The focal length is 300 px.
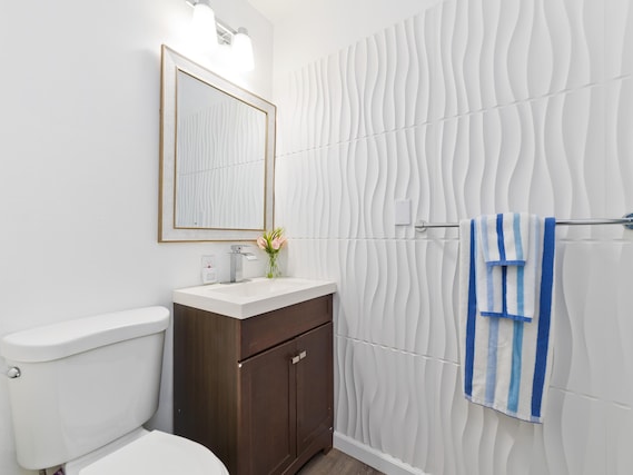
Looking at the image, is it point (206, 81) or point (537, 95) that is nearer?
point (537, 95)

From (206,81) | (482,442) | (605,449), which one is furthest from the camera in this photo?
(206,81)

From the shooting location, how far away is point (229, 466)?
111 cm

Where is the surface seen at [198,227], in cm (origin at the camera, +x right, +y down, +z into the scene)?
(-57, -5, 145)

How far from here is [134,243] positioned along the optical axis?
3.99 feet

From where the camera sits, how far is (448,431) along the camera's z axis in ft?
4.14

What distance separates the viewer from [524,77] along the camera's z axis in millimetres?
1098

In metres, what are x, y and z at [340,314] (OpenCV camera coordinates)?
(0.12, 0.40, 1.57)

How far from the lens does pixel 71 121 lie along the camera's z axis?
1041 mm

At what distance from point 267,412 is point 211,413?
0.21 metres

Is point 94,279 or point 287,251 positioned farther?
point 287,251

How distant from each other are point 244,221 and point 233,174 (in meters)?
0.27

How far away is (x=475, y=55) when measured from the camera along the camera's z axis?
119 centimetres

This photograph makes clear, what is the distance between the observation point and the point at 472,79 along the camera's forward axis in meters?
1.20

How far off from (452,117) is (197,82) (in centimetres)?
116

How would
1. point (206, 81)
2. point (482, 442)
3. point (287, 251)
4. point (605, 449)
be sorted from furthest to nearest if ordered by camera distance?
point (287, 251), point (206, 81), point (482, 442), point (605, 449)

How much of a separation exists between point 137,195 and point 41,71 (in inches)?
18.8

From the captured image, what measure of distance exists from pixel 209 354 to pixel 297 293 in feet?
1.38

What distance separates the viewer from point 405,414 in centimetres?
137

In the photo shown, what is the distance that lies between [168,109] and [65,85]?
360 mm

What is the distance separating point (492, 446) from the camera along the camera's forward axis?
1.16m

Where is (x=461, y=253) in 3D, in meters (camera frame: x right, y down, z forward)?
(0.55, 0.06, 1.16)

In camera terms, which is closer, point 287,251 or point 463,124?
point 463,124
